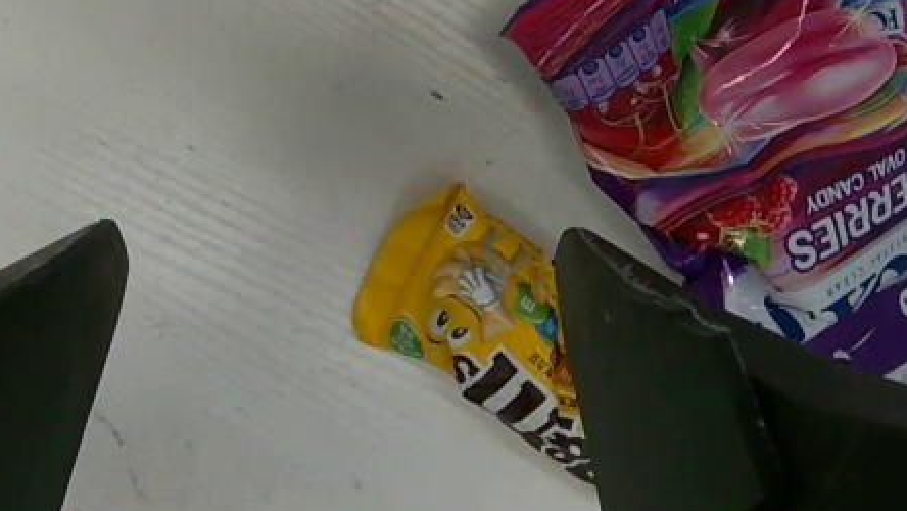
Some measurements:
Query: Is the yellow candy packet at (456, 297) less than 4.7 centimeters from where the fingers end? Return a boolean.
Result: false
